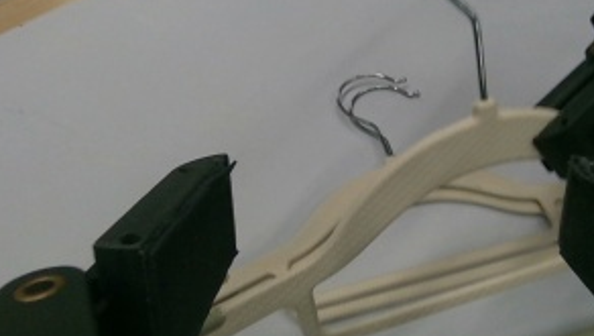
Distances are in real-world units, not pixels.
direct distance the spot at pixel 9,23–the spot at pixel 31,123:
170 millimetres
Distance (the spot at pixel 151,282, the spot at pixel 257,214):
186 millimetres
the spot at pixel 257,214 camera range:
255 millimetres
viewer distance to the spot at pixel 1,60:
359 millimetres
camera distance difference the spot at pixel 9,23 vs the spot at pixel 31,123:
110 millimetres
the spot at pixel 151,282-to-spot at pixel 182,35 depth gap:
294 millimetres
